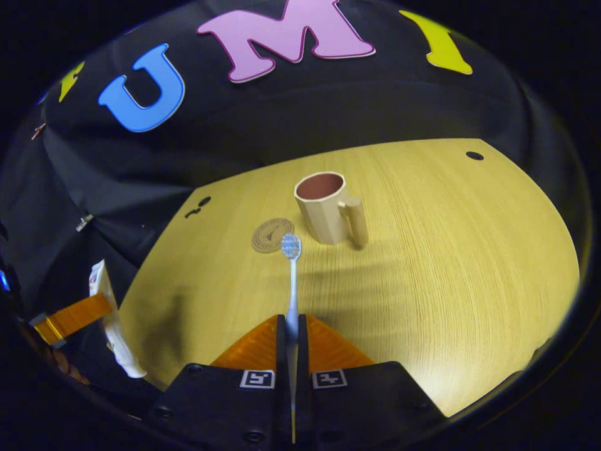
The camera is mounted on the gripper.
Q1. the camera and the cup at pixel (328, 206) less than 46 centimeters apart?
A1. yes

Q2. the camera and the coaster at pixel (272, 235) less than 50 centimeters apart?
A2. yes

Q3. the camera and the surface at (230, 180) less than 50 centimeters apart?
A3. no

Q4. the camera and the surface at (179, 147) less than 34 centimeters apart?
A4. no

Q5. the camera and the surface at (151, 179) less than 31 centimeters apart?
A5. no

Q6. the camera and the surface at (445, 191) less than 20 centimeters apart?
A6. no

